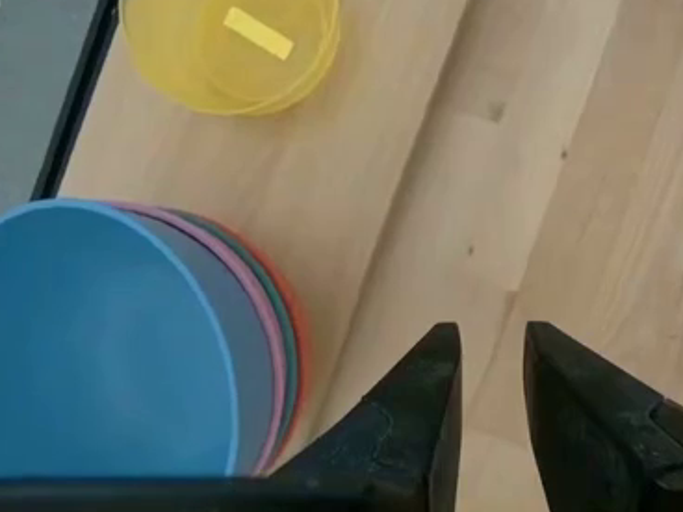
The surface at (335, 308) is how far from the camera?
[A] 35.5 cm
[B] 238.8 cm
[C] 67.0 cm
[D] 126.5 cm
Answer:
A
Estimate, in the real 3D scene, the distance from the surface at (327, 238) to the surface at (537, 503).
[A] 30.0 cm
[B] 21.4 cm
Answer:
B
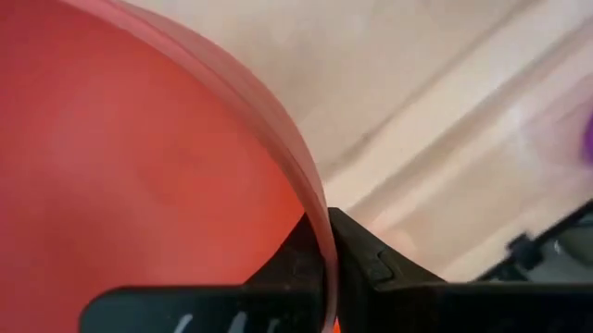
The surface at (163, 73) is how far from the camera?
[A] 10.4 cm
[B] 7.4 cm
[C] 3.7 cm
[D] 5.2 cm
Answer:
A
Estimate, in the real 3D scene, the distance from the surface at (391, 226) to the surface at (436, 143).
[A] 2.8 cm
[B] 8.9 cm
[C] 5.0 cm
Answer:
B
